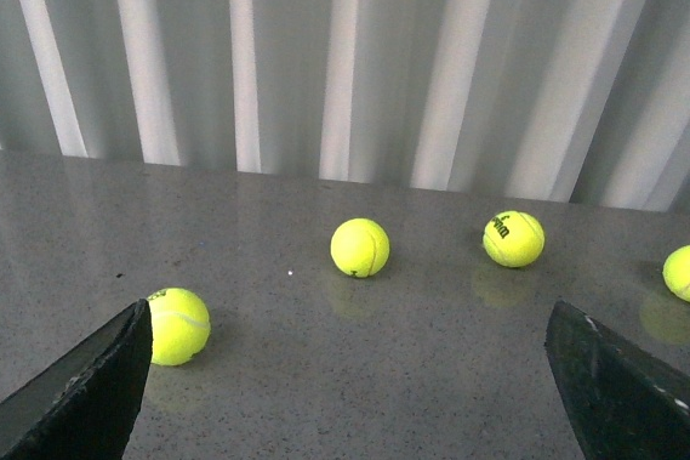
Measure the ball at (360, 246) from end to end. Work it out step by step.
Real size ≈ 6.5 cm
Opposite edges: (360, 219), (360, 277)
Size in pixels = 277 - 219 = 58 px
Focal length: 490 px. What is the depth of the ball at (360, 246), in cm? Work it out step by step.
Distance = focal length · real size / size in pixels = 490 · 6.5 / 58 = 54.9 cm
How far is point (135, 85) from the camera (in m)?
0.721
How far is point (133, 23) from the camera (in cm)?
66.7
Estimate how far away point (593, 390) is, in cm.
8.5
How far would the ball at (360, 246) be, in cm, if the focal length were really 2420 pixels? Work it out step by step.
Distance = focal length · real size / size in pixels = 2420 · 6.5 / 58 = 271.2 cm
